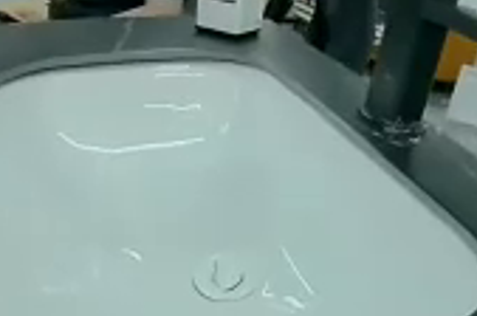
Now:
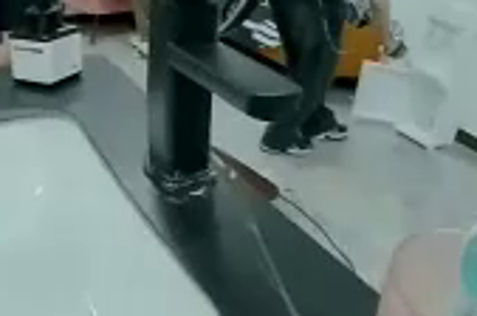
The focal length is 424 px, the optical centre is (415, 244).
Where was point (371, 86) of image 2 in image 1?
[466, 90]
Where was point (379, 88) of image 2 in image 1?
[474, 93]
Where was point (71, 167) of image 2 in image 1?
[271, 109]
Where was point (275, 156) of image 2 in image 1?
hidden
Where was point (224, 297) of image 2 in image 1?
[470, 229]
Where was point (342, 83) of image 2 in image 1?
[440, 86]
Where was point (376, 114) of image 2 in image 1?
[469, 118]
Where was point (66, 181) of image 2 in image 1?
[275, 118]
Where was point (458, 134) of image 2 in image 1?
out of view
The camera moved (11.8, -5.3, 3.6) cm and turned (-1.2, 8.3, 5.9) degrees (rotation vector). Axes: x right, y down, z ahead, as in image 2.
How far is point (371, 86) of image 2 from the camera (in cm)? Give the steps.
In image 1: (466, 90)
Lens distortion: too large to triangulate
Depth ≈ 249.1 cm
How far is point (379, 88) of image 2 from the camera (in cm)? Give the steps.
In image 1: (474, 93)
Lens distortion: too large to triangulate
Depth ≈ 250.4 cm
